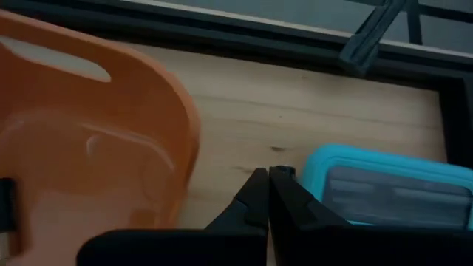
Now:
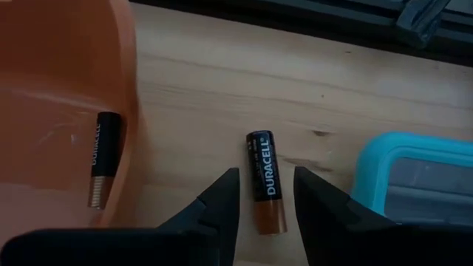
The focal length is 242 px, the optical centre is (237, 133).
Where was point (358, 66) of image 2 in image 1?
[312, 91]
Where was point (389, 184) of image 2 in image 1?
[324, 188]
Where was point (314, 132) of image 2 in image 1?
[271, 148]
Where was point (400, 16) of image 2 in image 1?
[343, 50]
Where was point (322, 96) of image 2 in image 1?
[281, 117]
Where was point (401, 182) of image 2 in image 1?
[333, 186]
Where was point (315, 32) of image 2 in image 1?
[276, 64]
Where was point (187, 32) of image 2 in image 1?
[172, 69]
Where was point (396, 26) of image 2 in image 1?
[339, 59]
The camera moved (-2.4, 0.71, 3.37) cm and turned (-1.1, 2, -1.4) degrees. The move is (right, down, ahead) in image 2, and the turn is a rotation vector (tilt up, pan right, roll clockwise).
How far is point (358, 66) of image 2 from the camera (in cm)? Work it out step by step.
In image 1: (312, 91)
Lens distortion: small
Without the rotation = (312, 91) rotated by (1.1, -2, 1.4) degrees = (304, 88)
Shift in x = 304 - 358 = -54 px
Pixels from centre = 304 - 237 = 67 px
Depth = (focal length * move right - pixels from centre * move ahead) / shift = (242 * (-2.4) - 67 * 3.37) / (-54) = (-580.8 - 225.79) / (-54) = -806.59 / (-54) = 14.9 cm
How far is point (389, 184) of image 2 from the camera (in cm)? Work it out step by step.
In image 1: (324, 188)
Lens distortion: small
Without the rotation = (324, 188) rotated by (1.1, -2, 1.4) degrees = (313, 184)
Shift in x = 313 - 389 = -76 px
Pixels from centre = 313 - 237 = 76 px
Depth = (focal length * move right - pixels from centre * move ahead) / shift = (242 * (-2.4) - 76 * 3.37) / (-76) = (-580.8 - 256.12) / (-76) = -836.92 / (-76) = 11.0 cm
